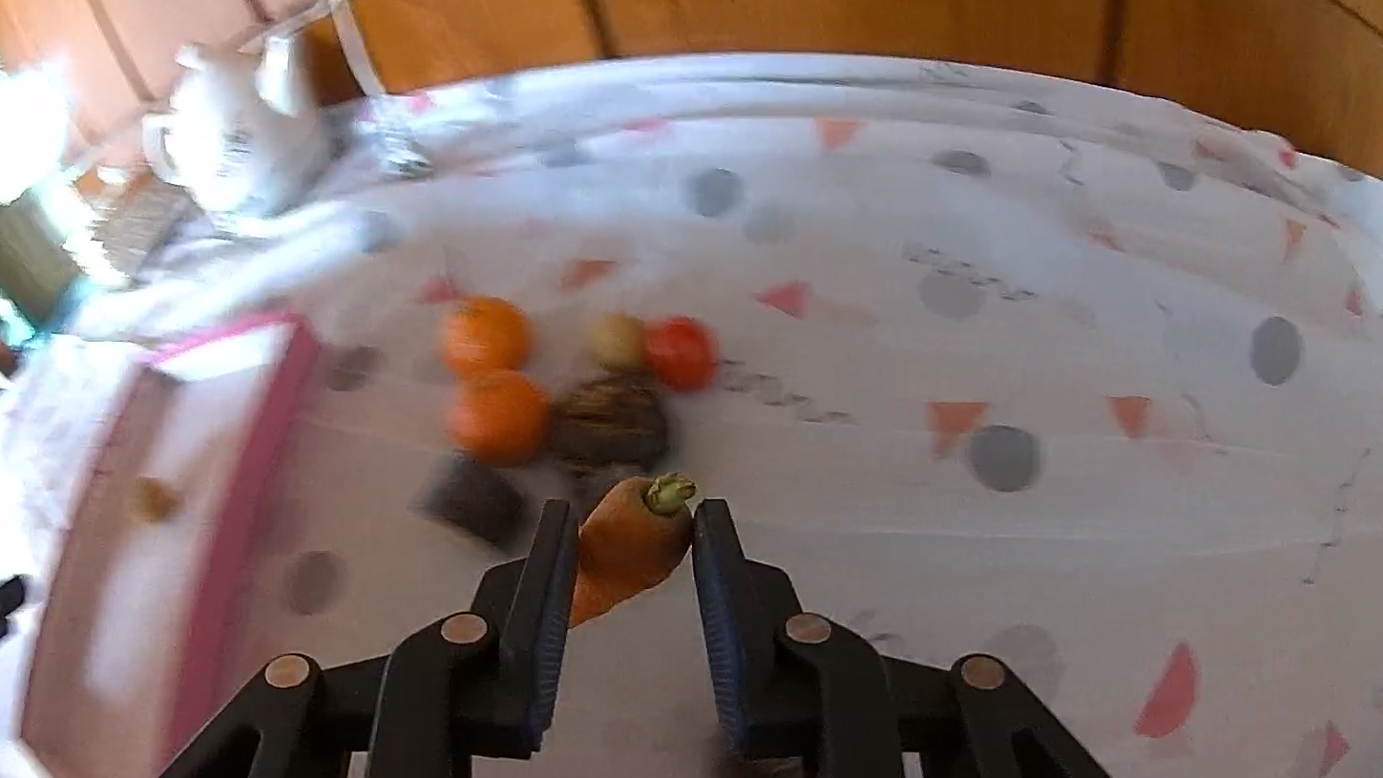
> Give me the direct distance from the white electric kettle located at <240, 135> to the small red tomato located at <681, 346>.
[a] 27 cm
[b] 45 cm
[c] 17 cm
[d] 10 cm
b
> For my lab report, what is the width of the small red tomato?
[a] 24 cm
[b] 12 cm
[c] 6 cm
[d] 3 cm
d
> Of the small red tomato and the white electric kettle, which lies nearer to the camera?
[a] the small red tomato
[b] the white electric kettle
a
